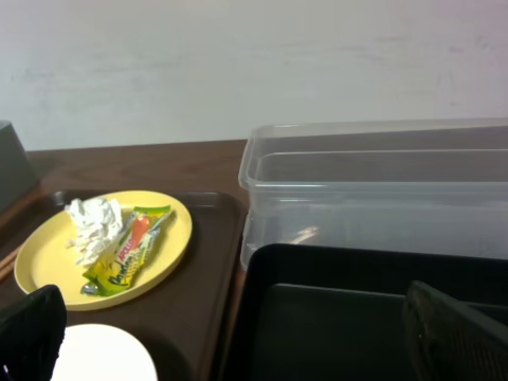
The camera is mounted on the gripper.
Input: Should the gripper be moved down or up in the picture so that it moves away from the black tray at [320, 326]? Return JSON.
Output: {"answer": "up"}
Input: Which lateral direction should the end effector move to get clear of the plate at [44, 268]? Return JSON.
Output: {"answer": "right"}
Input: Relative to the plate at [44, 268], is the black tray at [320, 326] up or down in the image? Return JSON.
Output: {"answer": "down"}
